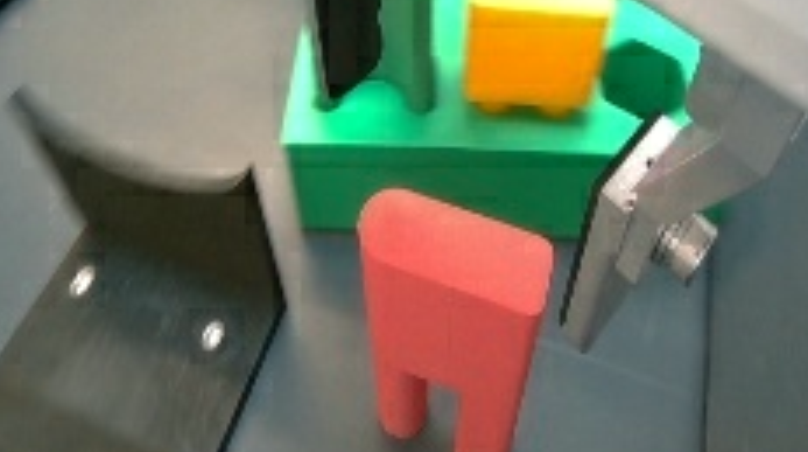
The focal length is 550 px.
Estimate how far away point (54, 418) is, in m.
0.239
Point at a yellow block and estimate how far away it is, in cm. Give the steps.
Position in the image: (536, 26)
Opposite edges: (465, 17), (612, 21)
Span in pixels = √((612 − 465)² + (21 − 17)²) = 147 px
Physical span ≈ 6.3 cm
Depth = focal length × physical span ÷ span in pixels = 550 × 6.3 ÷ 147 = 23.6 cm
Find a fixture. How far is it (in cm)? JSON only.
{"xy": [134, 324], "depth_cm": 26.8}
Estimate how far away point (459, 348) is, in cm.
18.6
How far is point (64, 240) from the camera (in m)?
0.300
